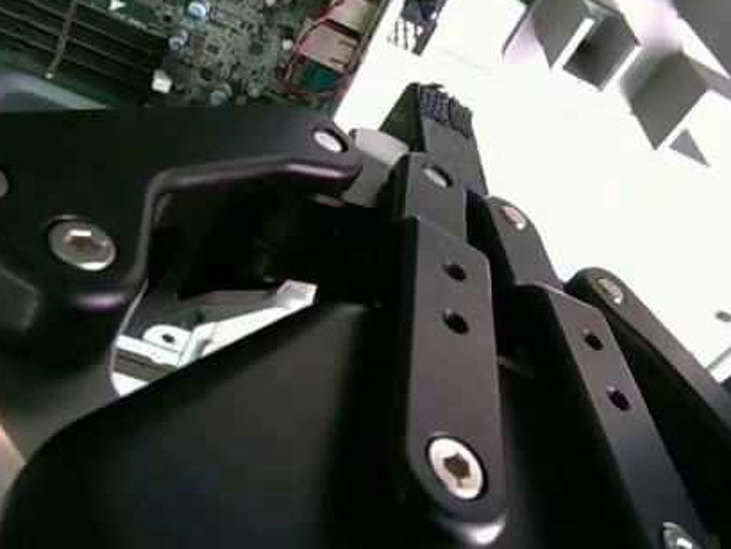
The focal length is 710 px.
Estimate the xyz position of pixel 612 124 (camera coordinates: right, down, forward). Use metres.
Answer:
(0.133, -0.081, 0.379)

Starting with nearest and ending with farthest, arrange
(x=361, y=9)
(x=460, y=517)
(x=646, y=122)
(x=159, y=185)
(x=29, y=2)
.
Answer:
(x=460, y=517)
(x=159, y=185)
(x=361, y=9)
(x=29, y=2)
(x=646, y=122)

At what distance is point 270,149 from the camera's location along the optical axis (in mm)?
108

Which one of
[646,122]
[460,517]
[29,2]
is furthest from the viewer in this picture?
[646,122]

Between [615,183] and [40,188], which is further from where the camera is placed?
[615,183]

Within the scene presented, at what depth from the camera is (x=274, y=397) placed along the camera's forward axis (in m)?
0.076

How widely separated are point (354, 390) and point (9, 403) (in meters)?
0.036

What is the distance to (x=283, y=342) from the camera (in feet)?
0.275

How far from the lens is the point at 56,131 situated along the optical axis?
87 mm

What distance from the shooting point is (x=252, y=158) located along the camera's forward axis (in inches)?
4.09

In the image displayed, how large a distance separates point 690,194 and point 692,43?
0.097 metres

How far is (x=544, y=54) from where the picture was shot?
35.3 centimetres

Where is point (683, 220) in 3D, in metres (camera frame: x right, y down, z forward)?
(0.191, -0.032, 0.421)

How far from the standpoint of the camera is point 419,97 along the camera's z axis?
16.6 cm

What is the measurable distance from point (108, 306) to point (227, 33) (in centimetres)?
28.9

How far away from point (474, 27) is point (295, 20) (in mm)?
88

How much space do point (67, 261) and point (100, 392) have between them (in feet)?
0.048

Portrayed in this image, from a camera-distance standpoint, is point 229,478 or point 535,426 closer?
point 229,478

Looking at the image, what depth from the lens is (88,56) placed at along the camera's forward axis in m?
0.342

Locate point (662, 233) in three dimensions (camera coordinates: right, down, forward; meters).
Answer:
(0.180, -0.025, 0.427)

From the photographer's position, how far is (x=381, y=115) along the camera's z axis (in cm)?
19.3

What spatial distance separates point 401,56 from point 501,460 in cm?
13.2

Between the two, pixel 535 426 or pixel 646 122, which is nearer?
pixel 535 426
